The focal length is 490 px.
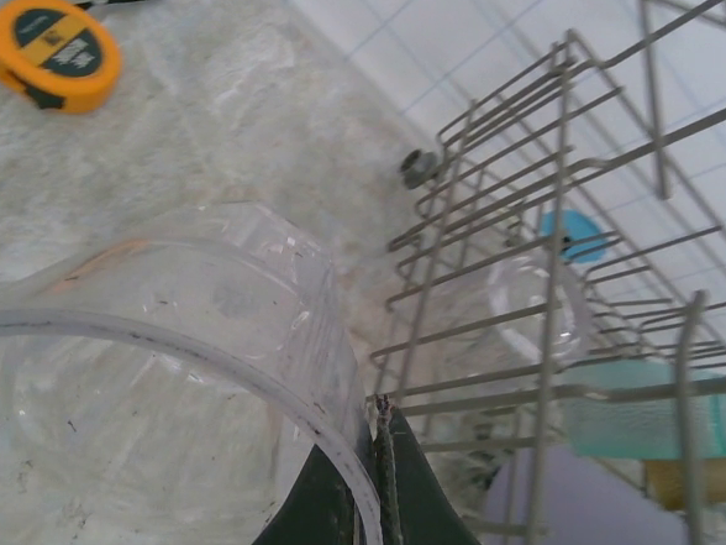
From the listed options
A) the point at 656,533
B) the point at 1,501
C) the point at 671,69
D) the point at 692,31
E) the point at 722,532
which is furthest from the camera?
the point at 722,532

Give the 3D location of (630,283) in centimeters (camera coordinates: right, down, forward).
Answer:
(31.2, 1.3, 56.4)

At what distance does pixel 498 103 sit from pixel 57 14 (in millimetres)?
349

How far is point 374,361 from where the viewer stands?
0.34 meters

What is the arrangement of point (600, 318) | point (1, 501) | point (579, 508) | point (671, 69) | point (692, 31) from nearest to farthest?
point (1, 501) < point (579, 508) < point (692, 31) < point (671, 69) < point (600, 318)

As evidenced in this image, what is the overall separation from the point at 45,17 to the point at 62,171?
80 millimetres

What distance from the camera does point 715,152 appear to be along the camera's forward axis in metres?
0.42

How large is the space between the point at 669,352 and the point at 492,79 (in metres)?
0.42

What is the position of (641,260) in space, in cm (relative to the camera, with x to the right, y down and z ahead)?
(30.9, -1.4, 53.6)

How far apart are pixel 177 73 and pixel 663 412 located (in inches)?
15.51

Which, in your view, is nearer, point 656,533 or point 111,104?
point 656,533

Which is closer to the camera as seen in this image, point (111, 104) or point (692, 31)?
point (111, 104)

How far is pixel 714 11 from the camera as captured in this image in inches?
13.68

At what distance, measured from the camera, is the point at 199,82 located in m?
0.32

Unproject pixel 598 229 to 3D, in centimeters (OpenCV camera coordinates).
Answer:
(25.4, -4.7, 52.3)

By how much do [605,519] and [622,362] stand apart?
13.8 cm

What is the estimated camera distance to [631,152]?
43.8 cm

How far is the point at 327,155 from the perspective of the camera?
1.235 ft

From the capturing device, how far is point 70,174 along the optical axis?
25.0 cm

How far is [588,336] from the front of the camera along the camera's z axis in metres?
0.26

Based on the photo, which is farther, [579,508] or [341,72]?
[341,72]

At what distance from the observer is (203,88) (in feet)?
1.05

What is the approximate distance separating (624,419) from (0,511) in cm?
36.1
